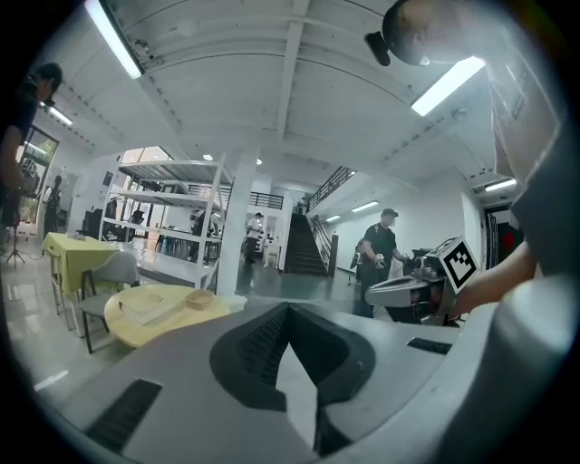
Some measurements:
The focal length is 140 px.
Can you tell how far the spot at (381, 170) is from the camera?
Maybe 230.0 centimetres.
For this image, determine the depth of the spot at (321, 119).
Roughly 163.9 centimetres from the viewpoint.
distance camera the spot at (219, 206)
162.4 centimetres or so.
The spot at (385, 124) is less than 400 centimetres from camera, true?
Yes.
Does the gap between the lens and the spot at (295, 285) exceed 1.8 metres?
Yes.
